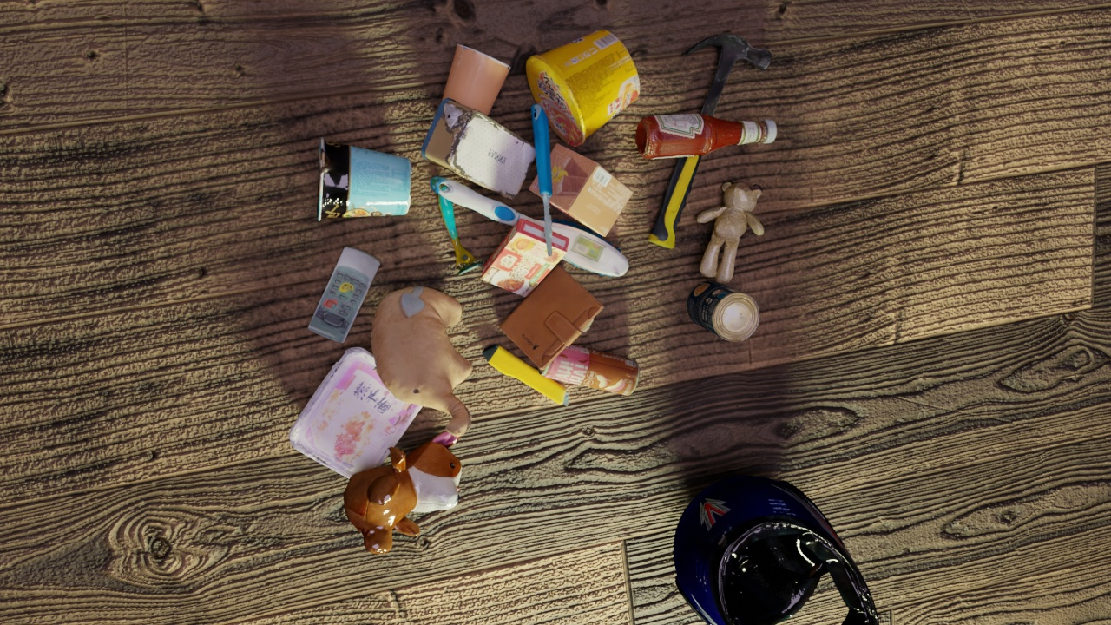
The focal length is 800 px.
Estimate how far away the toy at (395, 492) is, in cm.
114.6
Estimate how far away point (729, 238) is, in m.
1.173
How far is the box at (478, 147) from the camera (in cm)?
107.4
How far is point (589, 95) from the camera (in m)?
1.040
